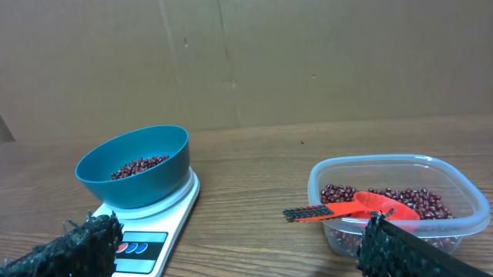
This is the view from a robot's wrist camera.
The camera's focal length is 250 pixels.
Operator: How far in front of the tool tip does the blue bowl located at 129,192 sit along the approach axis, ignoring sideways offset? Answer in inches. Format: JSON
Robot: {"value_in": 7.4}
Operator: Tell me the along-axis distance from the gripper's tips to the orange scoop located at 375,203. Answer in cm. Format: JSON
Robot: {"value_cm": 15.2}
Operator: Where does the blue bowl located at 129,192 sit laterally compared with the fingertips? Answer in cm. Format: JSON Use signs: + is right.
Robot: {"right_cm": -15.0}
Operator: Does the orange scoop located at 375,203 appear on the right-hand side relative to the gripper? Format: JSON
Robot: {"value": true}
